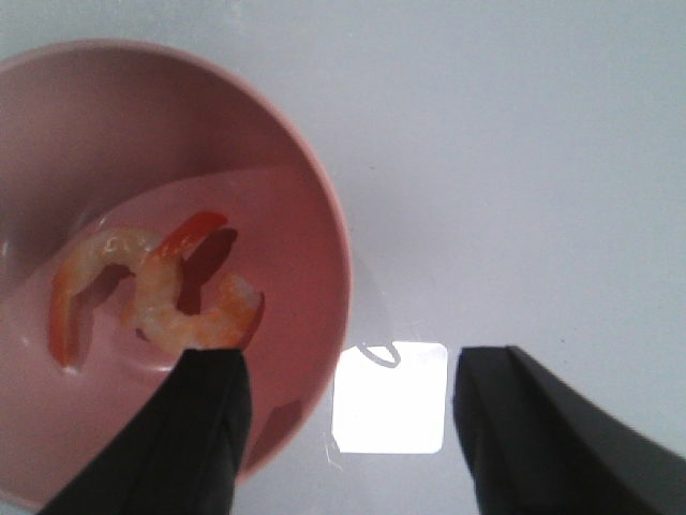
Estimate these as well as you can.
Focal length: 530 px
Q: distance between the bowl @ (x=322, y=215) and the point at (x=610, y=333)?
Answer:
Around 14.3 cm.
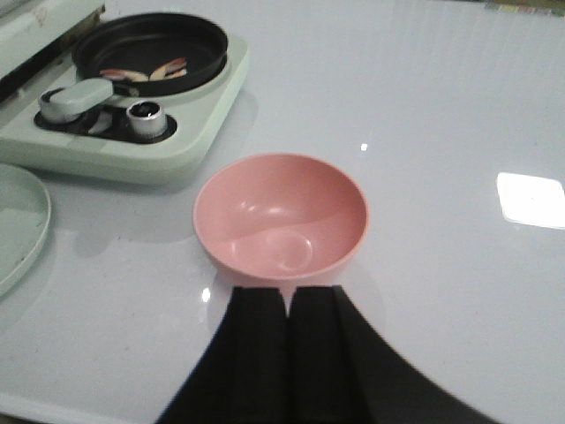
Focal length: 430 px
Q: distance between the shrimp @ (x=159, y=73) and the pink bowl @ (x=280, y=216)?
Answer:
Around 22.2 cm.
